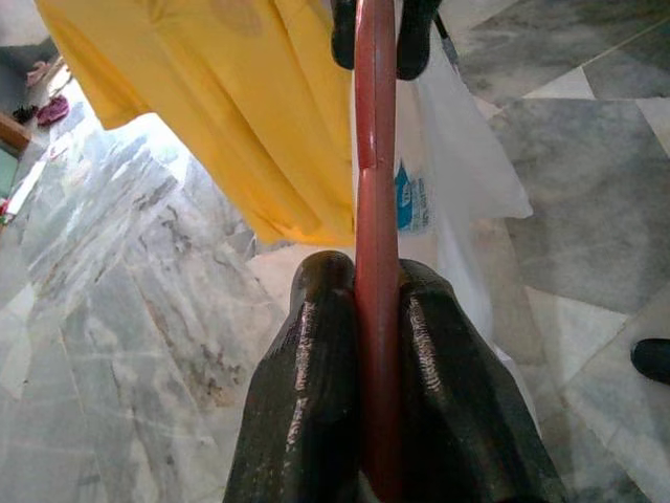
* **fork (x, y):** no fork in this image
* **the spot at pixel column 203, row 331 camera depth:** 1085 mm
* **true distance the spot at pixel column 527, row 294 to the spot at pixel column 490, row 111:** 470 mm
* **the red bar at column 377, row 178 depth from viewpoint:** 81 mm
